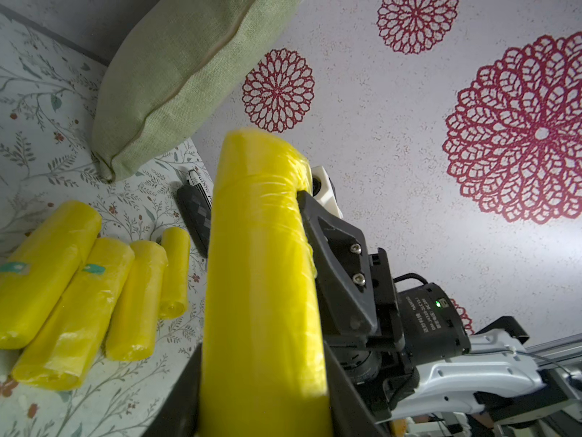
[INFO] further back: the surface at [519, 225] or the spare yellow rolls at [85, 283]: The surface at [519, 225]
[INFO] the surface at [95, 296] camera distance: 22.1 cm
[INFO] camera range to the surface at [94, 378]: 23.0 cm
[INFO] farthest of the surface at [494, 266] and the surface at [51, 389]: The surface at [494, 266]
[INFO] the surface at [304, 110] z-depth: 68.5 cm
